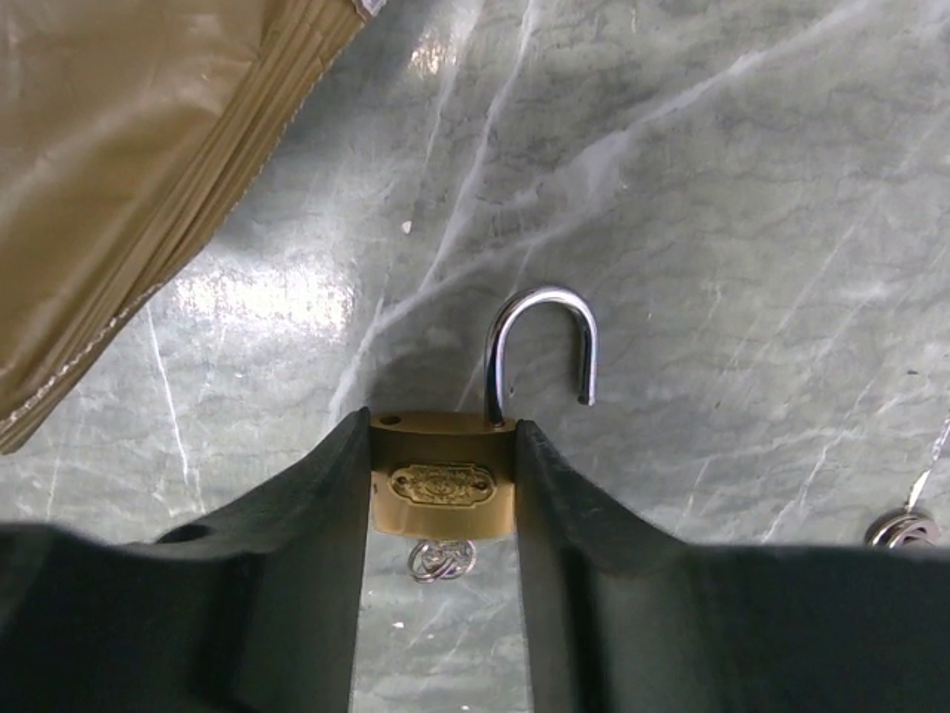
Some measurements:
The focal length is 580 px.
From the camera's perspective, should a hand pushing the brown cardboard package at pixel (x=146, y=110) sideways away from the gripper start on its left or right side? Right.
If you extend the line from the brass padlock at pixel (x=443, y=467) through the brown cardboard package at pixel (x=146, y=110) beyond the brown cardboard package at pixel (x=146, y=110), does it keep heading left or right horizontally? Left.
